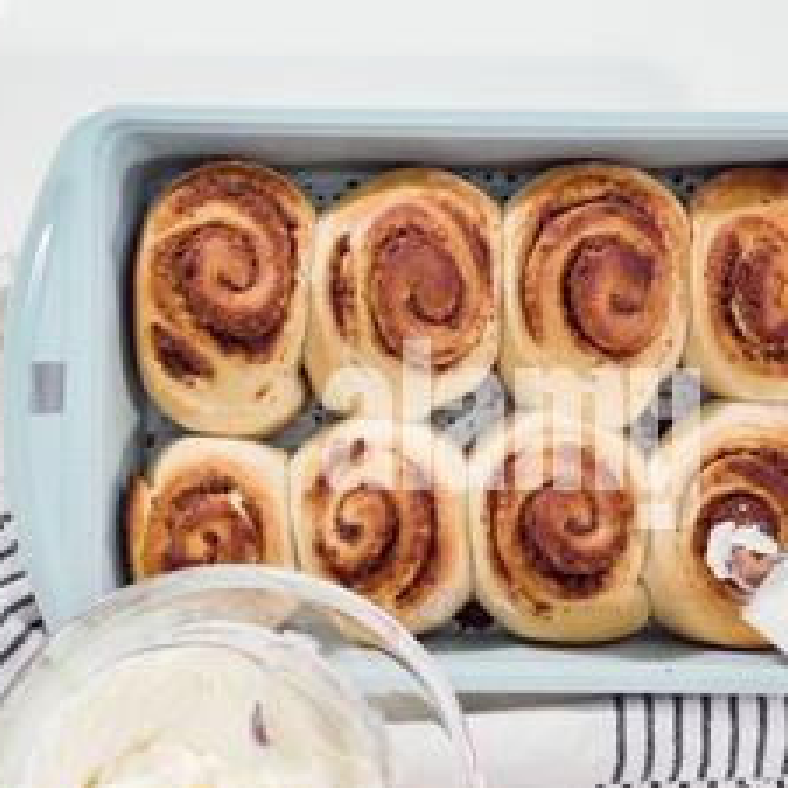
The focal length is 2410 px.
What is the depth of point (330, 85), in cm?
106.3
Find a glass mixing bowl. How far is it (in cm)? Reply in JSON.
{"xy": [239, 621], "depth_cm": 84.7}
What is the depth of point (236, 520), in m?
0.991
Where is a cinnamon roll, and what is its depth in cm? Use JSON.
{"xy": [222, 299], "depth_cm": 99.1}
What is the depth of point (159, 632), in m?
0.838
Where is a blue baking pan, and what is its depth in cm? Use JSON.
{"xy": [495, 152], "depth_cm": 100.2}
